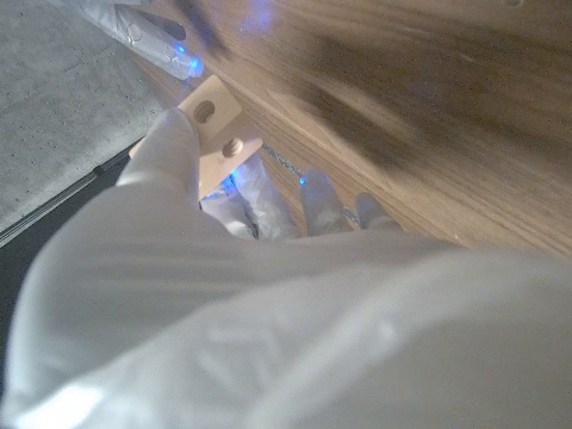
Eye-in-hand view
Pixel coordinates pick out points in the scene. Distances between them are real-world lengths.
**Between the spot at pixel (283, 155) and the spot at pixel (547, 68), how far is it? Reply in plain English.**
From the spot at pixel (547, 68) to the spot at pixel (283, 155) it is 268 millimetres.

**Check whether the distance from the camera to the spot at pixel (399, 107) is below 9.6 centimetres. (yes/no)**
no

